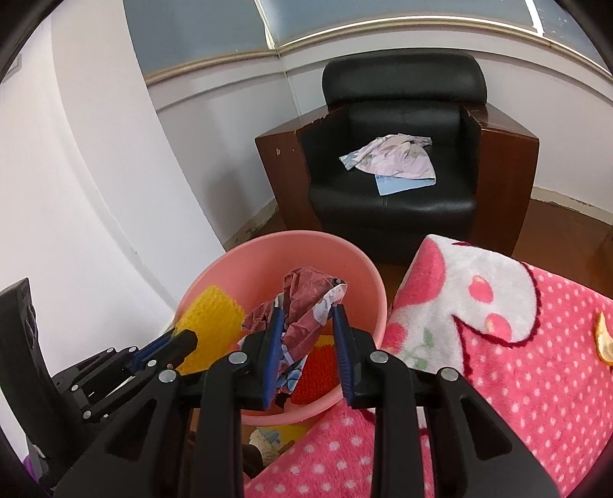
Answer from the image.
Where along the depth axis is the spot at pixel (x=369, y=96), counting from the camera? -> 92.3 centimeters
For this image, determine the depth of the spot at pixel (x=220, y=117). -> 97.0 centimeters
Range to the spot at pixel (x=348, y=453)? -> 12.4 centimeters
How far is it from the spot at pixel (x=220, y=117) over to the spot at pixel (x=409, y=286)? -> 115.7 centimeters
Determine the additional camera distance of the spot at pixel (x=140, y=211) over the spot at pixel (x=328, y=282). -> 47.3 centimeters
